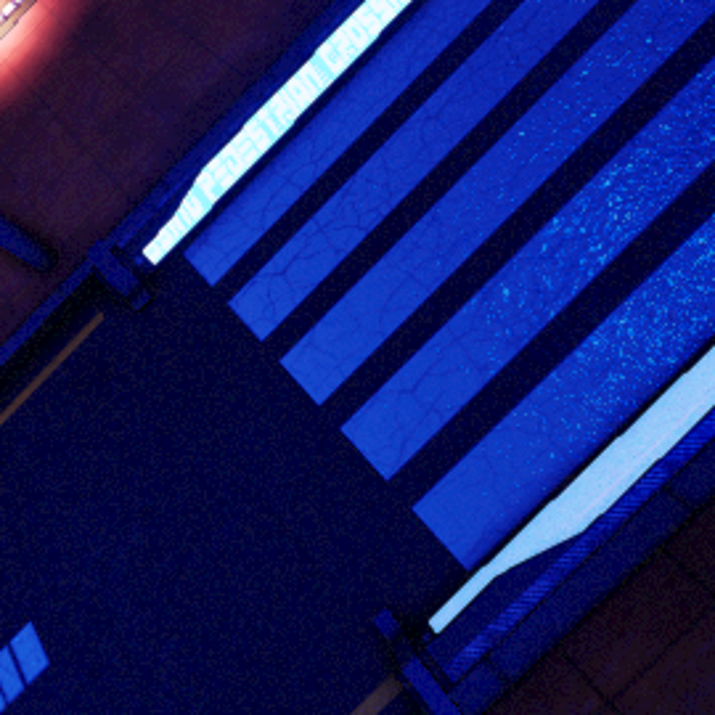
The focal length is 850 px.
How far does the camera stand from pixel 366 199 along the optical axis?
243 inches

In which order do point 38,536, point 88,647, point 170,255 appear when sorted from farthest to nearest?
point 170,255 → point 38,536 → point 88,647

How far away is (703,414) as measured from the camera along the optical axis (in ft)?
15.5

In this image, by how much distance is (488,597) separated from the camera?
4.74 m

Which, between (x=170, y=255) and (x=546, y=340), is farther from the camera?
(x=170, y=255)

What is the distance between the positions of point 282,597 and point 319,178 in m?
3.02

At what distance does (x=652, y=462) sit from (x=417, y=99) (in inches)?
122

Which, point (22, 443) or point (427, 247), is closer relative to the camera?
point (427, 247)

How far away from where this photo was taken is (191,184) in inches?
261

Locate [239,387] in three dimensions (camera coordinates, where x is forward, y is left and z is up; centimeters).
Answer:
(600, 87, -19)

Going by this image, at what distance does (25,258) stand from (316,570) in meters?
3.52

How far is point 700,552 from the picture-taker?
14.7ft

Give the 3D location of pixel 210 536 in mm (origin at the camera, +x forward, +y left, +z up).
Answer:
(5678, 1015, -1162)

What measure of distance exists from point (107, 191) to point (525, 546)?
442cm

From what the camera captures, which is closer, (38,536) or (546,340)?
(546,340)

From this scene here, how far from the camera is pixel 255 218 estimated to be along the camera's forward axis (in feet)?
21.3

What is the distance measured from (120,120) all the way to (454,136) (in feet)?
10.1

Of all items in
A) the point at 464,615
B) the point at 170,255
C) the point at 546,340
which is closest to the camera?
the point at 464,615

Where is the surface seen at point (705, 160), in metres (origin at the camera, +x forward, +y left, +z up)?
(5.36, -2.00, 1.20)

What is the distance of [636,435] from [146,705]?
11.0 ft

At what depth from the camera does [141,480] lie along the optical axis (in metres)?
6.03

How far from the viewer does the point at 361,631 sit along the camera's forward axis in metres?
5.12

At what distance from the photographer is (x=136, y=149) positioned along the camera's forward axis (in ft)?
23.1
